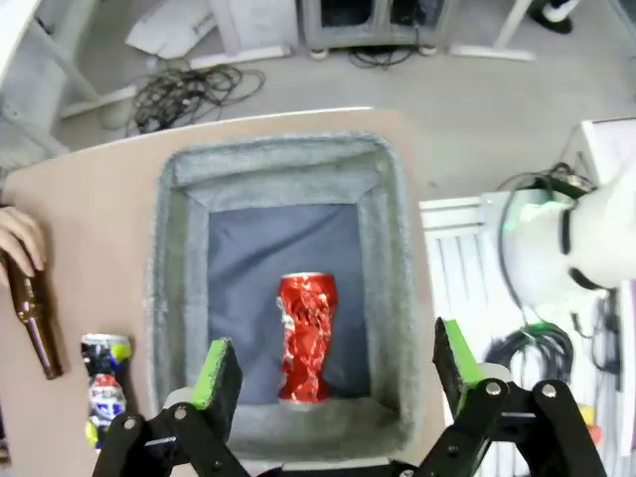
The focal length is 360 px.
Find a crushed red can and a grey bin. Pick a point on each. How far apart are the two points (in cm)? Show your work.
Crushed red can: pixel (308, 295), depth ≈ 31.0 cm
Grey bin: pixel (348, 169), depth ≈ 35.6 cm
Difference in the image plane ≈ 12.6 cm
Depth difference = 35.6 − 31.0 = 4.6 cm
Distance = √(difference in the image plane² + depth difference²) = √(12.6² + 4.6²) = 13.4 cm
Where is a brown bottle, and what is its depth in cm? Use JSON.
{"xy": [32, 305], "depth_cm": 31.8}
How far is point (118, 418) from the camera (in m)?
0.088
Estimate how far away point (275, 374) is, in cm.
34.0
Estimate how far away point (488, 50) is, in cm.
145.3
